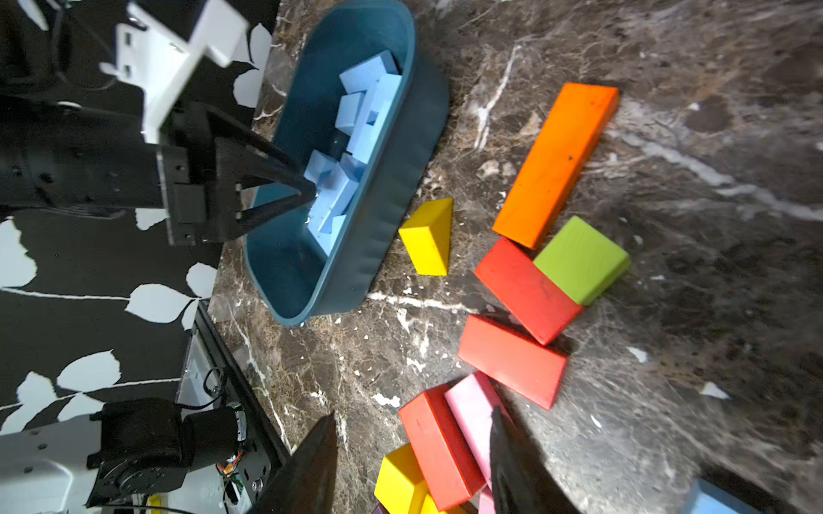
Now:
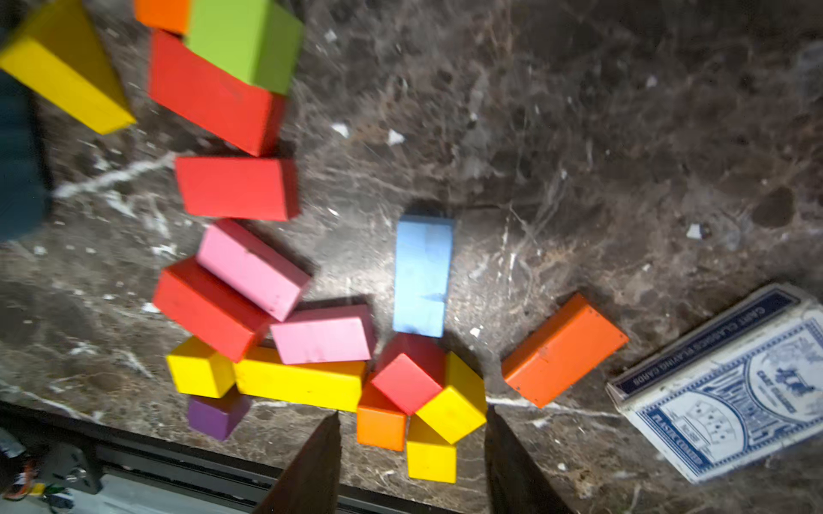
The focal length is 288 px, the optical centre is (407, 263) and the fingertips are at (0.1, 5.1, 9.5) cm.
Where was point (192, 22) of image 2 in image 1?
[545, 248]
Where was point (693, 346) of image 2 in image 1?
out of view
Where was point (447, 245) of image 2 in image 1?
out of view
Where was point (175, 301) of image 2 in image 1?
[417, 420]
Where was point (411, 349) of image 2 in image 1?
out of view
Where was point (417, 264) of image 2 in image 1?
out of view
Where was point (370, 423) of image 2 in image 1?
out of view
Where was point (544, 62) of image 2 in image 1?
out of view
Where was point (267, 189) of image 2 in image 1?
[541, 375]
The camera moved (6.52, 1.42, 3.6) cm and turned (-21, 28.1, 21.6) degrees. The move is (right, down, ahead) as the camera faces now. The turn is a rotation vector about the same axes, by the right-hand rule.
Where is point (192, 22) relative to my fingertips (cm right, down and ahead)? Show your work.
Match in image 1: (545, 248)
Lens distortion: small
Without the rotation = (545, 248) rotated by (21, -28.1, -21.6) degrees = (367, 117)
Shift in x = 367 - 192 = 175 px
Pixels from centre = 367 - 407 = -40 px
Depth = (focal length · move right - pixels from centre · move ahead) / shift = (288 · 6.52 - (-40) · 3.6) / 175 = (1877.76 - (-144)) / 175 = 2021.76 / 175 = 11.6 cm
Right of the camera ≈ -8.7 cm
Down from the camera ≈ -9.1 cm
Offset = (right, down, depth) - fingertips = (-8.7, -9.1, 11.6) - (0.1, 5.1, 9.5) = (-8.8, -14.2, 2.1) cm
Would the fingertips close on that exact spot? no
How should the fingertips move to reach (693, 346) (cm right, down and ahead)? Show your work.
Match in image 1: out of view, so can't triangulate
Depth by eye ≈ 14.6 cm
Right of the camera ≈ 14.6 cm
Down from the camera ≈ 3.9 cm
Offset = (right, down, depth) - fingertips = (14.6, 3.9, 14.6) - (0.1, 5.1, 9.5) = (14.5, -1.2, 5.1) cm
Would the fingertips close on that exact spot? no
